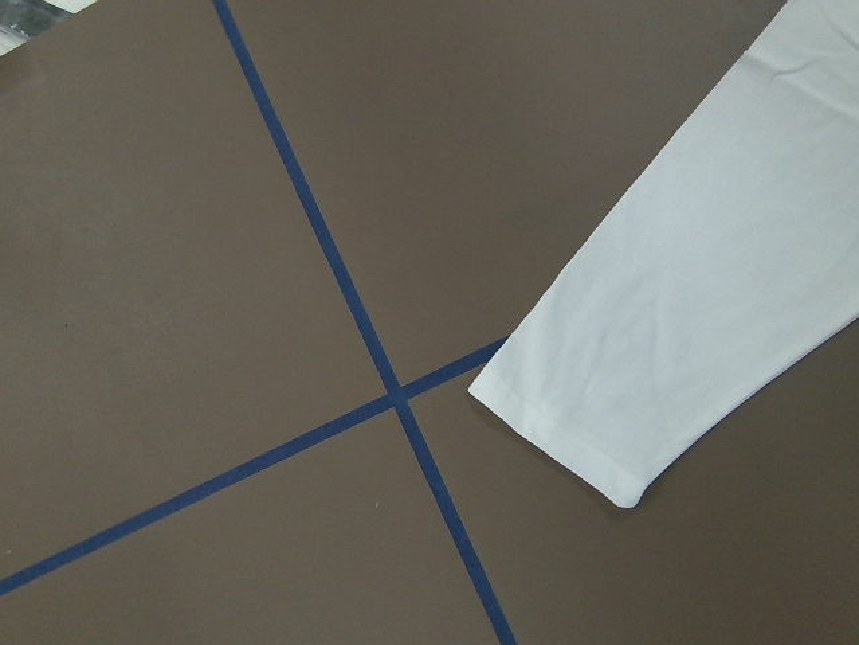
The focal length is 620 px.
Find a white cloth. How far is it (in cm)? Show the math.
Pixel: (717, 274)
Opposite edges: (641, 176), (829, 335)
Apparent span = sqrt((829 - 641)**2 + (335 - 176)**2) = 246 px
True span ~ 15.6 cm
Distance from the camera = focal length * true span / apparent span = 620 * 15.6 / 246 = 39.3 cm
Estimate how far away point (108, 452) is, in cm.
45.3
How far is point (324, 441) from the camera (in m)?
0.43
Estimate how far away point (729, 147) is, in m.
0.42
